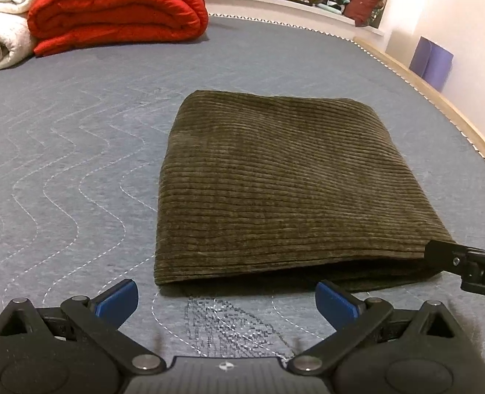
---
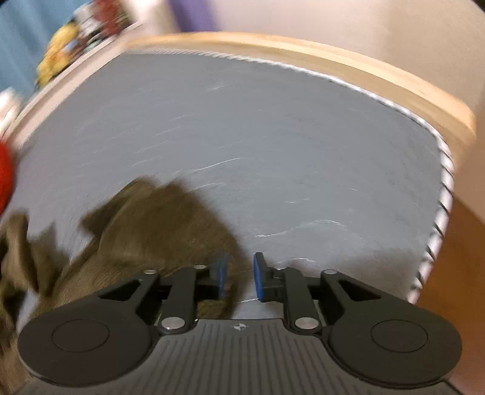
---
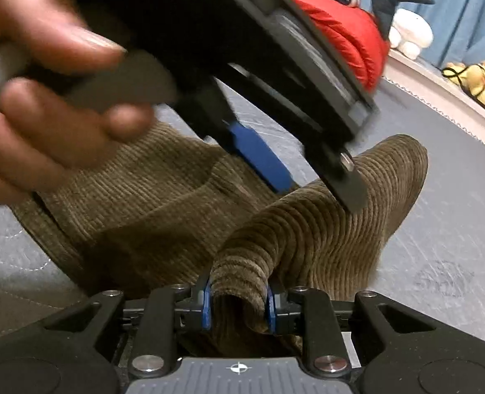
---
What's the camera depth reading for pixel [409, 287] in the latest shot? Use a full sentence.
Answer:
Along the camera's viewing axis, pixel [409, 287] in the latest shot is 38.8 cm out.
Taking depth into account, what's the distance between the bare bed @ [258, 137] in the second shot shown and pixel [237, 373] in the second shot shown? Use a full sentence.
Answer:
A string stretched from the bare bed @ [258, 137] in the second shot shown to pixel [237, 373] in the second shot shown would measure 36.4 cm.
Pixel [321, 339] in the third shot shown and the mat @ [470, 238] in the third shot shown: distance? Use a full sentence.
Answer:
The estimated distance from the mat @ [470, 238] in the third shot shown to pixel [321, 339] in the third shot shown is 65.7 cm.
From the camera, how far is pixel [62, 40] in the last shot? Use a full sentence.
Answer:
From where the picture was taken, pixel [62, 40] in the last shot is about 7.7 cm away.
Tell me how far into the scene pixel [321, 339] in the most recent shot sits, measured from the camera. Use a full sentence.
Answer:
The distance between the lens and pixel [321, 339] in the most recent shot is 6.8 cm.
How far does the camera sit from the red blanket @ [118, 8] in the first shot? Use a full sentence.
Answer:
Relative to the camera, the red blanket @ [118, 8] in the first shot sits at a depth of 63.4 cm.
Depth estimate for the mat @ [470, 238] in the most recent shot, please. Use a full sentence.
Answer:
From the lens, the mat @ [470, 238] in the most recent shot is about 52.6 cm away.
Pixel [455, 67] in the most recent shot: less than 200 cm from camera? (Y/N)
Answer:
Y.
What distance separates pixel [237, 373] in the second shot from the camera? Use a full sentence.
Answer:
From the lens, pixel [237, 373] in the second shot is about 4.0 cm away.
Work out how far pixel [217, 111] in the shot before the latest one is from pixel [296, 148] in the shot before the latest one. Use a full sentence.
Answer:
The 3D distance between pixel [217, 111] in the shot before the latest one and pixel [296, 148] in the shot before the latest one comes to 19.5 cm.
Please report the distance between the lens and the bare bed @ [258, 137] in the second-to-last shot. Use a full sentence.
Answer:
The bare bed @ [258, 137] in the second-to-last shot lies at roughly 37.0 cm from the camera.
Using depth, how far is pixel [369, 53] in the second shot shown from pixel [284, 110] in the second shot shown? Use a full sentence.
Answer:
distance from pixel [369, 53] in the second shot shown to pixel [284, 110] in the second shot shown is roughly 55.1 cm
